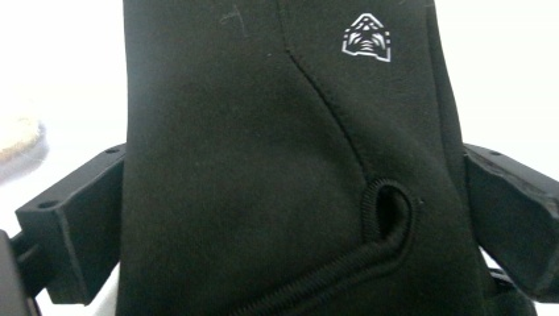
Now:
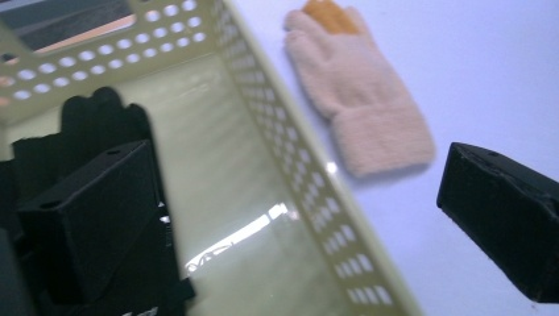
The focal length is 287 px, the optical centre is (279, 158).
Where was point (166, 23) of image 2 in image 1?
out of view
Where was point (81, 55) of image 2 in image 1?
out of view
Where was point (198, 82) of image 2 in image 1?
out of view
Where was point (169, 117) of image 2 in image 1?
out of view
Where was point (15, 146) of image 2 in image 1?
out of view
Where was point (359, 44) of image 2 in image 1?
out of view
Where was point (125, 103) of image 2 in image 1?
out of view
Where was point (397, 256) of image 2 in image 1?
out of view
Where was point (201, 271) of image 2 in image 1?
out of view
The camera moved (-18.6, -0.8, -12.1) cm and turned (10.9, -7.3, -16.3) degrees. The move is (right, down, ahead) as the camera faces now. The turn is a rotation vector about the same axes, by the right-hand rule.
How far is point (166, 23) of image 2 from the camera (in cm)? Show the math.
In image 1: out of view, so can't triangulate
Estimated depth: about 23.5 cm
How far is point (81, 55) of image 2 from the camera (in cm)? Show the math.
In image 1: out of view, so can't triangulate
Estimated depth: about 22.5 cm
